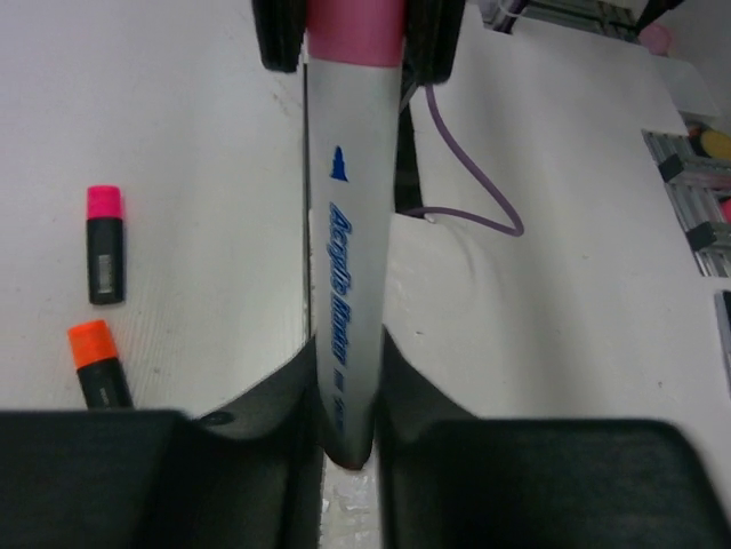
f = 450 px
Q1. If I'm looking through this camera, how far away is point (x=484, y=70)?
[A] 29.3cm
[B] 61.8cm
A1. [B]

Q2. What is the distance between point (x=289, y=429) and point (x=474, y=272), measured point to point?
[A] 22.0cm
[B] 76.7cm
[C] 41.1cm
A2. [C]

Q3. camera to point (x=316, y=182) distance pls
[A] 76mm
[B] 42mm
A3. [A]

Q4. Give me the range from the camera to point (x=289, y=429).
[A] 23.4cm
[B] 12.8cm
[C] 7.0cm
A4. [C]

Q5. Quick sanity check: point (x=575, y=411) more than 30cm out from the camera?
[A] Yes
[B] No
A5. [A]

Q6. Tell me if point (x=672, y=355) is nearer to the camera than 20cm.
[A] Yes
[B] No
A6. [B]

